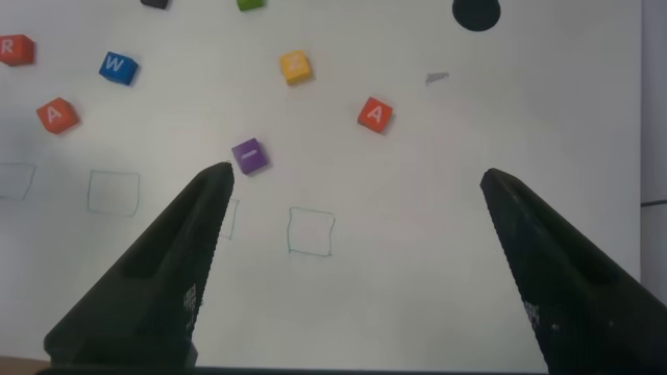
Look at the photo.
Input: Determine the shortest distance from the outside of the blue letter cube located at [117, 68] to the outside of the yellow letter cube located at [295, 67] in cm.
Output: 17.0
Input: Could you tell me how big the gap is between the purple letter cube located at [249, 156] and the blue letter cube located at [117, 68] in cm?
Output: 15.3
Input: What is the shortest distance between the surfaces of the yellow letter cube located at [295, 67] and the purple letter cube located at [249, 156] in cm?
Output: 7.5
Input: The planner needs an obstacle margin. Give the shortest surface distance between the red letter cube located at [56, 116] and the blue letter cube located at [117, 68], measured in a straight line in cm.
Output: 5.0
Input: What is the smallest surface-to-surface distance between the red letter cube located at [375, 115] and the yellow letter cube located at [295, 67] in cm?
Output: 7.2
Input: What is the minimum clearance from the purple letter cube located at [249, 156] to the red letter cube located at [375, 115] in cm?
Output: 11.1
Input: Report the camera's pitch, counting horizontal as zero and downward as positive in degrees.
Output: 81
